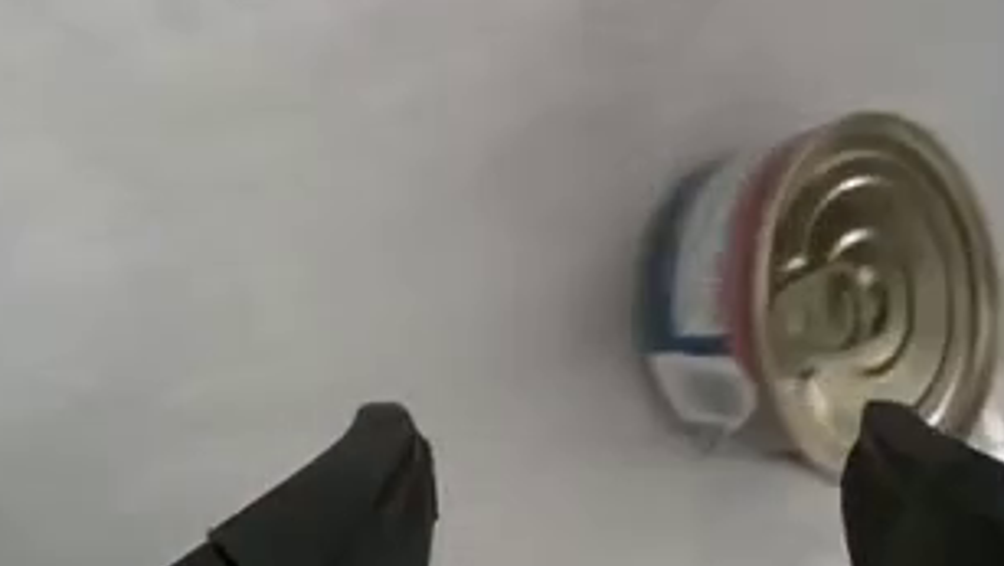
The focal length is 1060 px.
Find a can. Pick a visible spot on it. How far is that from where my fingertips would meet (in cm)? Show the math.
Where the fingertips would meet: at (634, 460), depth ≈ 11.0 cm
Can: at (855, 292), depth ≈ 23.8 cm
Forward = object depth - fingertip depth = 23.8 - 11.0 = 12.8 cm
Right of the fingertips ≈ 6.1 cm
Down from the fingertips ≈ -1.5 cm
Distance = √(forward² + right² + down²) = √(12.8² + 6.1² + (-1.5)²) = 14.3 cm
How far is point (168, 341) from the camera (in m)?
0.19
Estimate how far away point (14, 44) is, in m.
0.18
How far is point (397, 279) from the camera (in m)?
0.22
